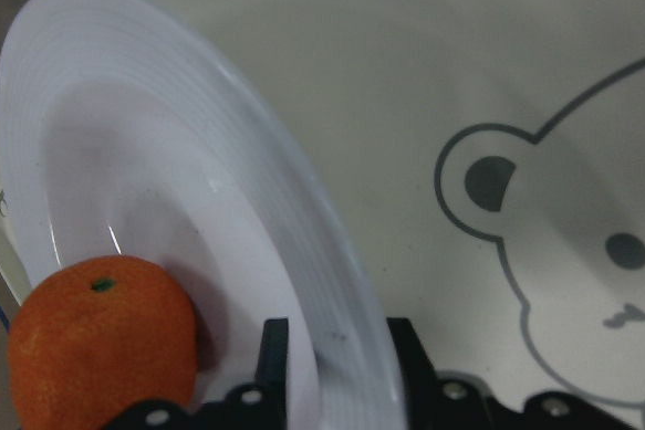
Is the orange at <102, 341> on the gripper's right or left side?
The orange at <102, 341>? left.

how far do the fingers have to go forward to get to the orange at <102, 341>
Looks like 2.3 centimeters.

